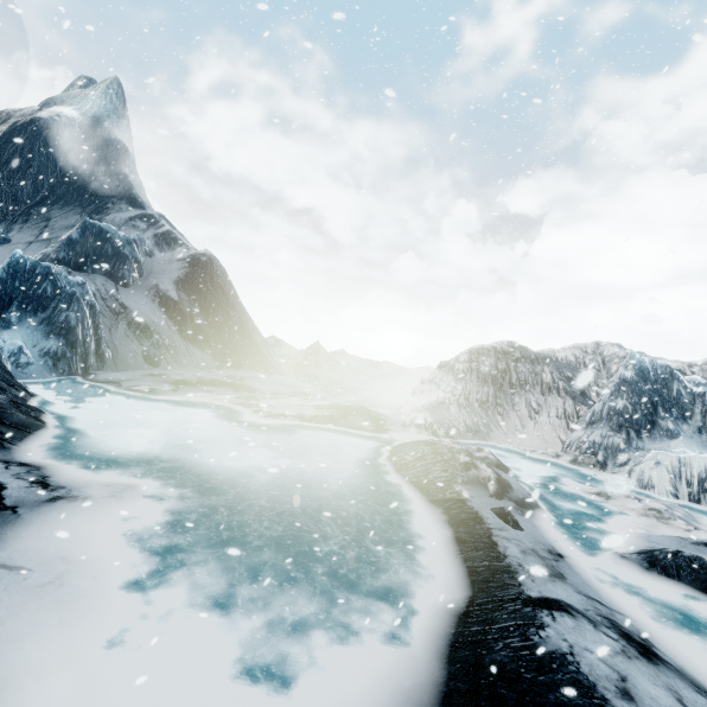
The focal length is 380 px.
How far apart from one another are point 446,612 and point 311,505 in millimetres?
3922

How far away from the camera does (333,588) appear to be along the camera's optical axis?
17.8 ft

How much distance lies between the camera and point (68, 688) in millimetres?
3312

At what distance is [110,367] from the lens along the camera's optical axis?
858 inches

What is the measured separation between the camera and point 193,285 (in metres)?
32.5

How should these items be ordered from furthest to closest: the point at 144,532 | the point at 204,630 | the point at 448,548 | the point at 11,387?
the point at 11,387, the point at 448,548, the point at 144,532, the point at 204,630

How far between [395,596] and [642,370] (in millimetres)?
19238

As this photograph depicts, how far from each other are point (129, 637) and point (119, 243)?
32292 millimetres

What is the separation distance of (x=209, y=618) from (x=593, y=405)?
69.8ft

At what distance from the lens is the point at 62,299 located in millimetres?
20841

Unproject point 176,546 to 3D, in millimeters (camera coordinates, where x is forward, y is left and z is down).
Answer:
(5781, 2712, 2946)

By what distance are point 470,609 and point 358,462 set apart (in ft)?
23.1

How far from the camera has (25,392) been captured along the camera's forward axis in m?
12.9

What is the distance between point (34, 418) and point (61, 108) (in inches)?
2085

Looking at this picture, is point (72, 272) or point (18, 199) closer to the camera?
point (72, 272)

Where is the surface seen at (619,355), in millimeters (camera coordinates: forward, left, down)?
(22053, -15241, 109)

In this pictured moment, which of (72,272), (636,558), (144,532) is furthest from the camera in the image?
(72,272)

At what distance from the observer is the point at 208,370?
25502mm

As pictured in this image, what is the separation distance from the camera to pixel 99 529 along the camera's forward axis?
5.71 m

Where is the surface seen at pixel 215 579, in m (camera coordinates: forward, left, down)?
(5.21, 1.90, 3.10)

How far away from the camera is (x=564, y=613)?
466 cm

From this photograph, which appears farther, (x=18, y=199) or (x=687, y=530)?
(x=18, y=199)

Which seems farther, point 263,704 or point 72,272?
point 72,272
